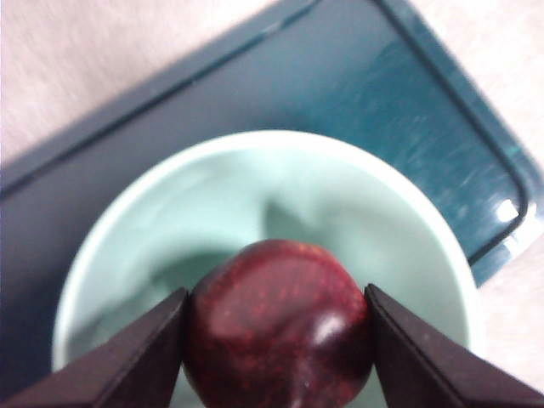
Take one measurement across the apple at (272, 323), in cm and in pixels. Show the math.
Actual size ≈ 5.1 cm
Opposite edges: (186, 323), (369, 323)
Size in the image = 369 − 186 = 183 px
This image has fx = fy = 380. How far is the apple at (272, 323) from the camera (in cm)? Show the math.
Distance from the camera = focal length × actual size / size in the image = 380 × 5.1 / 183 = 10.6 cm
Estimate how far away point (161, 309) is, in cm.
10.5
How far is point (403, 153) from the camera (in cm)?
18.7
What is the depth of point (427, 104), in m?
0.19
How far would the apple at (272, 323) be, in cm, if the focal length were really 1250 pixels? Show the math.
Distance from the camera = focal length × actual size / size in the image = 1250 × 5.1 / 183 = 34.8 cm
